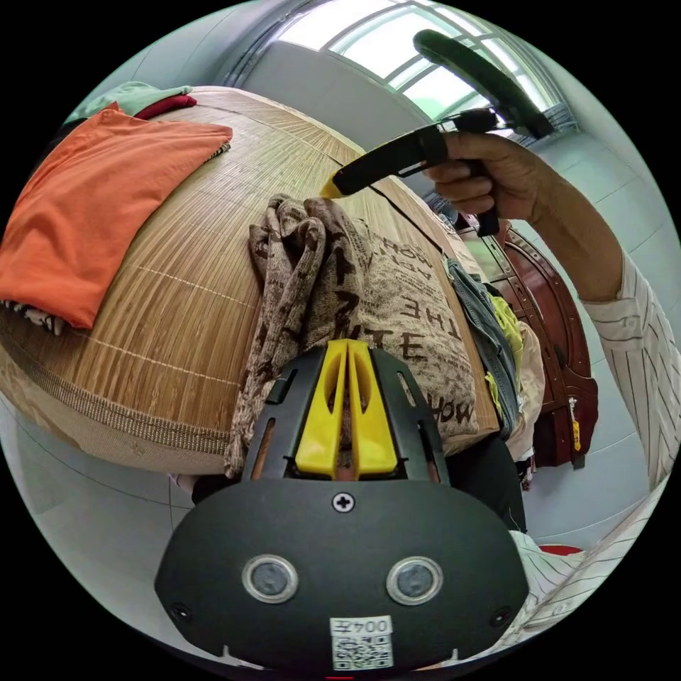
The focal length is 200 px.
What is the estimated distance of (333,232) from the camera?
0.181m

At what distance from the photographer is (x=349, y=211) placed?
43.8 centimetres

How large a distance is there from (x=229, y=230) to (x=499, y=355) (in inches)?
34.43

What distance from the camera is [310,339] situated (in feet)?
0.554

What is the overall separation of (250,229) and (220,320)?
13.1 centimetres

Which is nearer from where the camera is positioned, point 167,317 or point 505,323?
point 167,317

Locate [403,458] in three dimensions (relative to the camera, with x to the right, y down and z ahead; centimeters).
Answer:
(2.2, 3.9, 6.3)

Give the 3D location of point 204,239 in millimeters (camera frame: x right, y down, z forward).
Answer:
(-157, -123, 178)

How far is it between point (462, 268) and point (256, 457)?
1.078 metres

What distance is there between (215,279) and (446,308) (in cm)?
34.8

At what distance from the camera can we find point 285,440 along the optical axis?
67mm

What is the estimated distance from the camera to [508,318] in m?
0.720

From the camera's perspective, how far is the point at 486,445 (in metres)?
0.544

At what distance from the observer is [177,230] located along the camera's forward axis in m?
0.158

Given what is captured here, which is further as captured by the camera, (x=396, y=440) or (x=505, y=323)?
(x=505, y=323)

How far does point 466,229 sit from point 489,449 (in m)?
2.225

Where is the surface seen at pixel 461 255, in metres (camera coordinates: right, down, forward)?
(1.061, -0.817, 1.493)

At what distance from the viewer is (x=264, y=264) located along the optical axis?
0.198 metres

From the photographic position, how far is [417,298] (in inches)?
11.79

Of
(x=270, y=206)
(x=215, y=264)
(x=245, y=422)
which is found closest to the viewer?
(x=245, y=422)

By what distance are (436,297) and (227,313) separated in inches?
12.85

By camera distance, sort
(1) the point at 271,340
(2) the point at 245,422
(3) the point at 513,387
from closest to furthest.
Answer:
(2) the point at 245,422 < (1) the point at 271,340 < (3) the point at 513,387
